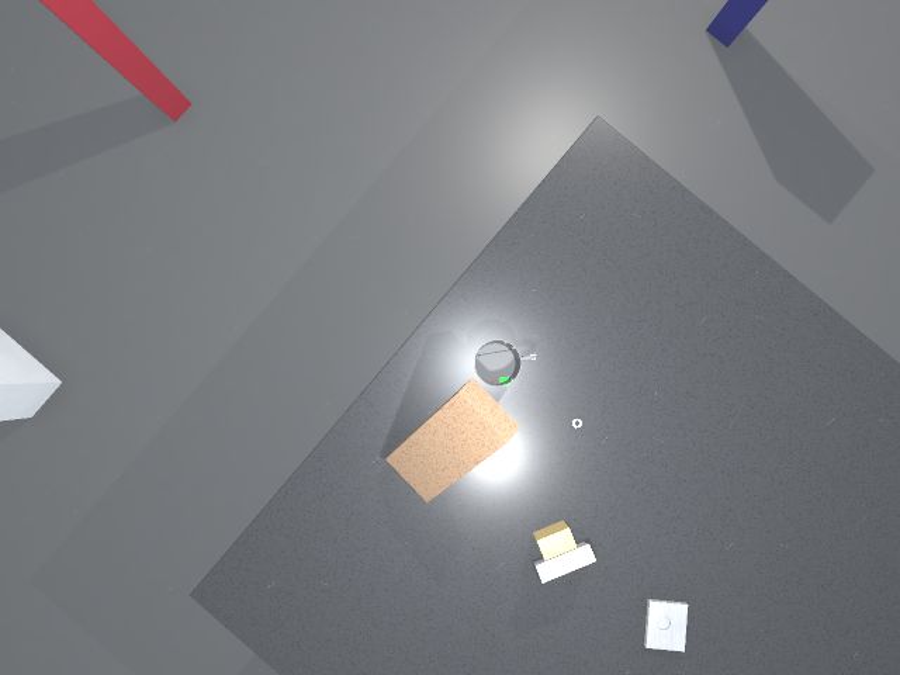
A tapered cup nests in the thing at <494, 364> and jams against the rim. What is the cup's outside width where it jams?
8.0 cm
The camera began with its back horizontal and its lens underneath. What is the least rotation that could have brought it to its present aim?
3 degrees
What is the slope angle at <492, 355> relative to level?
0 degrees
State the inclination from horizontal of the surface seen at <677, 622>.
2 degrees
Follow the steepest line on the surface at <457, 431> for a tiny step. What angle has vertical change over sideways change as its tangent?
44 degrees
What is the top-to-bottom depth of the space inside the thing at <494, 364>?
7.3 cm
